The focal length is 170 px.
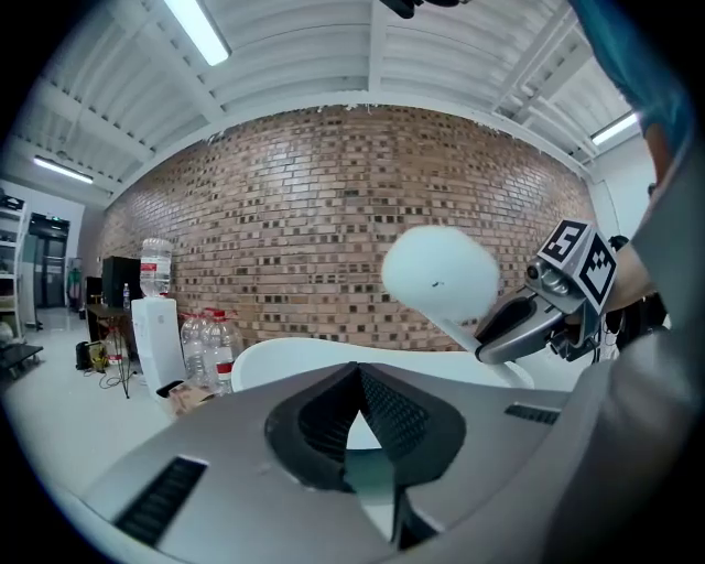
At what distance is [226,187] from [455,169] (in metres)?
1.790

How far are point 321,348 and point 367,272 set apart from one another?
0.534m

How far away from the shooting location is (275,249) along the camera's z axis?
40.01 inches

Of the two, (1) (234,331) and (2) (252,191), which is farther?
(2) (252,191)

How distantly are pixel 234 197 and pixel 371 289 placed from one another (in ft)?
4.032

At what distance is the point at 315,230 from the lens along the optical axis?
3.332 feet

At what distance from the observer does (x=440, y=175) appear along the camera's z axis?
1.017 metres

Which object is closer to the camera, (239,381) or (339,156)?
(239,381)

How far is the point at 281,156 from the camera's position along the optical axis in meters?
1.035

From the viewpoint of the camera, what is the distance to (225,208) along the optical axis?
3.382 feet

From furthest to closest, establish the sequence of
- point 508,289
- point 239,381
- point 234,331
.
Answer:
1. point 508,289
2. point 234,331
3. point 239,381

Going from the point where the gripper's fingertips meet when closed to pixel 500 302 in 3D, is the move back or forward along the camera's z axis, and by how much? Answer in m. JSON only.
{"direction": "forward", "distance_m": 0.083}

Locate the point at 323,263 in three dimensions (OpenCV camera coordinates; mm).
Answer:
(-199, -80, 1010)

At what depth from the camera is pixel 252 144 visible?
1044 mm

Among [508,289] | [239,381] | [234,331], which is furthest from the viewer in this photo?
[508,289]

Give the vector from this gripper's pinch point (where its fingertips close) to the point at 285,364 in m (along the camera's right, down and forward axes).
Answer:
(-0.364, 0.393, 0.645)

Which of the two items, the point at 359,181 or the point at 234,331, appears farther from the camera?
the point at 359,181

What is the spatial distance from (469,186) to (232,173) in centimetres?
185.7

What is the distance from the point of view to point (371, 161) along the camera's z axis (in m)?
1.025

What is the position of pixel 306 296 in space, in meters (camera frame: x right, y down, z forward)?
(-0.304, 0.126, 1.006)

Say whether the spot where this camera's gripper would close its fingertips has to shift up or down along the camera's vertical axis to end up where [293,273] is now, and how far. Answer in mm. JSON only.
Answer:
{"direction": "up", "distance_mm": 72}

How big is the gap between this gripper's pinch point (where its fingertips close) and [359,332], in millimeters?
932

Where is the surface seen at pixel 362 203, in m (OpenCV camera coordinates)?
(0.047, -0.473, 1.017)

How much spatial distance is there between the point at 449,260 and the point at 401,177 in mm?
1145

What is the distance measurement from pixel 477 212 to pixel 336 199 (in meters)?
1.009

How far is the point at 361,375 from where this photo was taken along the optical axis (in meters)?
0.097

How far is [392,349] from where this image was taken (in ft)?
3.247
